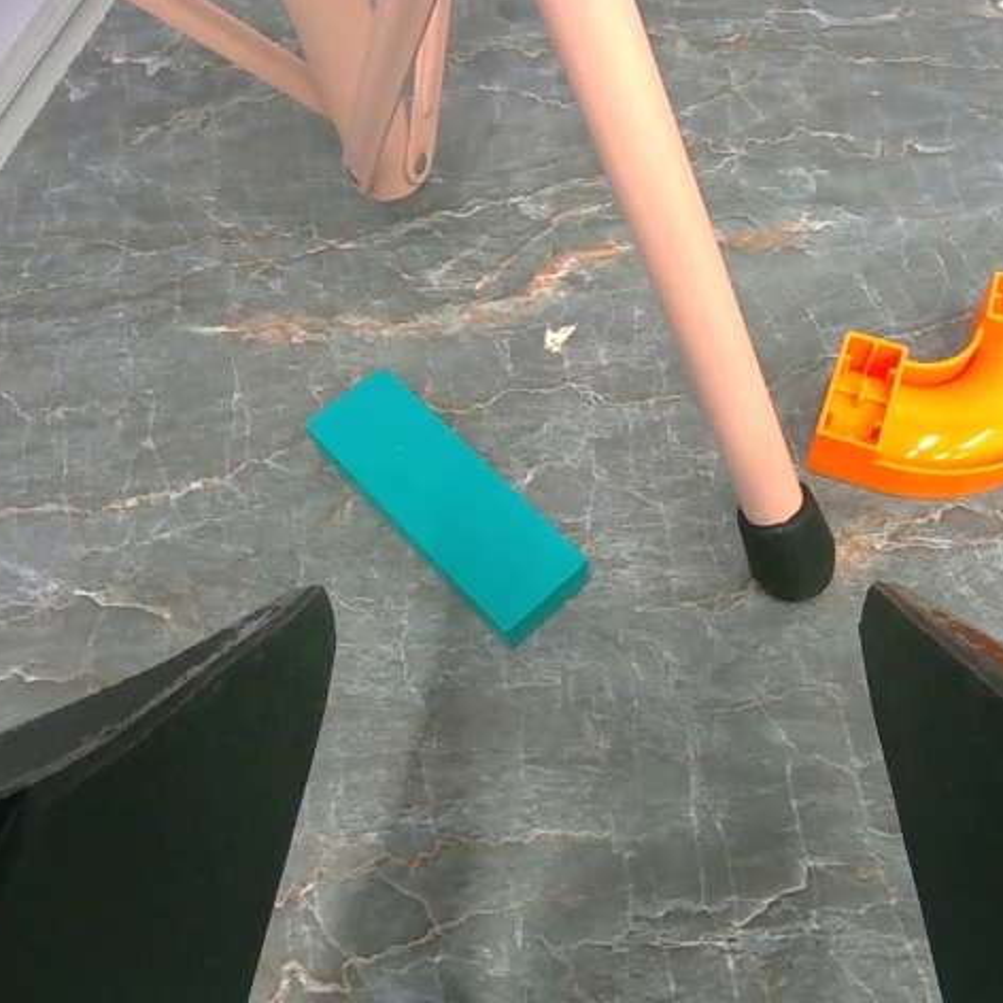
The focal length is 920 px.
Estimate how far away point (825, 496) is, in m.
0.229
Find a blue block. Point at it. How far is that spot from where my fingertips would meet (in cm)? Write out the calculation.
Where the fingertips would meet: pixel (597, 610), depth ≈ 14.9 cm
Blue block: pixel (517, 568), depth ≈ 20.7 cm
Ahead = object depth - fingertip depth = 20.7 - 14.9 = 5.8 cm
Right of the fingertips ≈ -1.9 cm
Down from the fingertips ≈ -0.2 cm
Straight-line distance = √(ahead² + right² + down²) = √(5.8² + (-1.9)² + (-0.2)²) = 6.1 cm
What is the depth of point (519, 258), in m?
0.264
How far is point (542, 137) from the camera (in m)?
0.286
